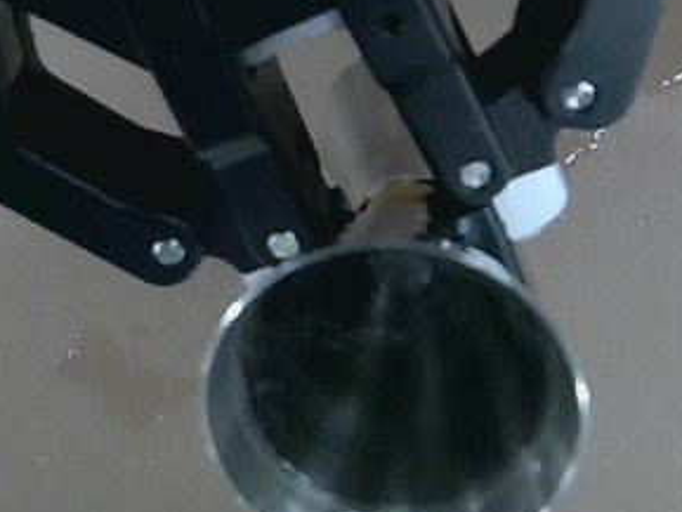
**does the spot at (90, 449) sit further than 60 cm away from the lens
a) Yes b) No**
b) No

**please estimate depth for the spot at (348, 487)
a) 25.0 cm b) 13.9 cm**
b) 13.9 cm

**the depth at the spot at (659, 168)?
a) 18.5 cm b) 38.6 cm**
b) 38.6 cm

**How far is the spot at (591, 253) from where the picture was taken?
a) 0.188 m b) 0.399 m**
b) 0.399 m

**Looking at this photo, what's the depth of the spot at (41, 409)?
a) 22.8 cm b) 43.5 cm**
b) 43.5 cm

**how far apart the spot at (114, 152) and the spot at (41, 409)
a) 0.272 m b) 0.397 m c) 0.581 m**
a) 0.272 m

